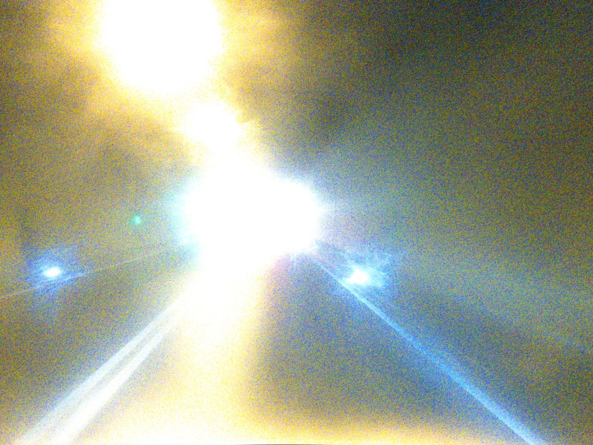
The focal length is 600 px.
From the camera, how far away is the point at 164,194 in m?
38.3

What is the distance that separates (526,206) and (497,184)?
3.89ft

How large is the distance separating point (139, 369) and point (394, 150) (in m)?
12.1

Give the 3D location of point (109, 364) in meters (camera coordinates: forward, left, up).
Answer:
(6.43, 2.03, -1.46)

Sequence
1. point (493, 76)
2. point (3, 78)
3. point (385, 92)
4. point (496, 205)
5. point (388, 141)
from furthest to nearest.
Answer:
point (388, 141), point (385, 92), point (3, 78), point (496, 205), point (493, 76)

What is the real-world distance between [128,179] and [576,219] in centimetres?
2395

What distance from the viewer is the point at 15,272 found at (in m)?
15.6

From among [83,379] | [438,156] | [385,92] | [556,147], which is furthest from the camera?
[385,92]

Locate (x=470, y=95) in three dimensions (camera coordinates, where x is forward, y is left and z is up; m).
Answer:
(10.29, -2.98, 2.07)

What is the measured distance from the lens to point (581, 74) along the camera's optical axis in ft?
22.8

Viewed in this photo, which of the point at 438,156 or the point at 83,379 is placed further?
the point at 438,156

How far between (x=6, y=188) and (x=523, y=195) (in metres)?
12.7

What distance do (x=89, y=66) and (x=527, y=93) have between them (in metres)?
9.77

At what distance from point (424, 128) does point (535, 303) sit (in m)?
6.23

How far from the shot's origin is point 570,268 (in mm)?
7270

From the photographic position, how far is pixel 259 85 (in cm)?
1614

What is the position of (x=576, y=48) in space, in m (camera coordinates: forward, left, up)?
(6.98, -3.24, 1.91)

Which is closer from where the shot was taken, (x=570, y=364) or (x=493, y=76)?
(x=570, y=364)

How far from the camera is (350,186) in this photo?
26367mm

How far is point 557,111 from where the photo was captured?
24.9 feet

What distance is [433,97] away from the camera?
485 inches

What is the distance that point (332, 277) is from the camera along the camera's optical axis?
1817 centimetres

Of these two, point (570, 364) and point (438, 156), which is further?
point (438, 156)
